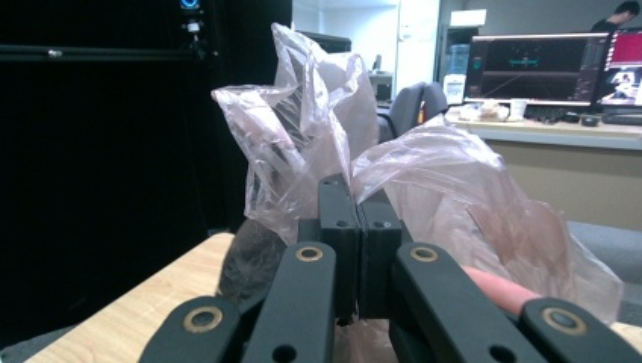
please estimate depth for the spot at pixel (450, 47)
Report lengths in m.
4.066
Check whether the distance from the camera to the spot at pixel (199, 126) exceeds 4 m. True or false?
false
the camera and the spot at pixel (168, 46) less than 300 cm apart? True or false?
true
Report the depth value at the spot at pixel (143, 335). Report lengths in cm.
47.1
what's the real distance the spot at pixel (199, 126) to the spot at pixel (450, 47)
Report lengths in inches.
143.9
